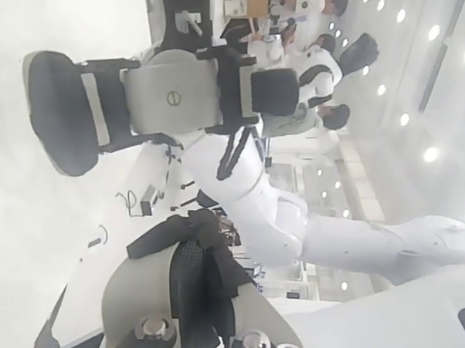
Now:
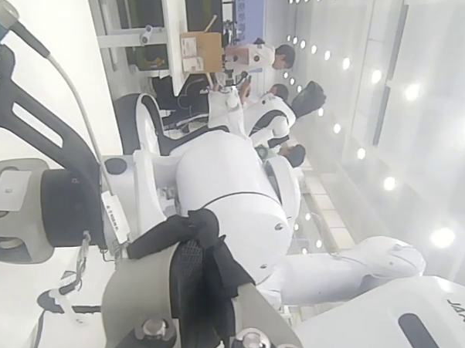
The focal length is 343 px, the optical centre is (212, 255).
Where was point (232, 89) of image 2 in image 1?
[276, 39]
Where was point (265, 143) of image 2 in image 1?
[305, 102]
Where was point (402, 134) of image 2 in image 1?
[452, 101]
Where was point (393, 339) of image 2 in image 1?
[452, 335]
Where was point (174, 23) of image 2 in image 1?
out of view
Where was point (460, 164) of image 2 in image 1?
out of view
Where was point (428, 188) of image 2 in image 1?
out of view
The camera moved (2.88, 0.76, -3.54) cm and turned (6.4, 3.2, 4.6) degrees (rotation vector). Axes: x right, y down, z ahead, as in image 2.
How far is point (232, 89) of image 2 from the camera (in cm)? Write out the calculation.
In image 1: (276, 39)
Lens distortion: small
Without the rotation = (276, 39) rotated by (-6.4, -3.2, -4.6) degrees = (238, 87)
Shift in x = 238 - 232 = 6 px, too small to triangulate
Estimated depth ≈ 224.4 cm
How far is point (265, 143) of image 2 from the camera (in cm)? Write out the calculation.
In image 1: (305, 102)
Lens distortion: small
Without the rotation = (305, 102) rotated by (-6.4, -3.2, -4.6) degrees = (271, 142)
Shift in x = 271 - 265 = 6 px, too small to triangulate
Estimated depth ≈ 245.7 cm
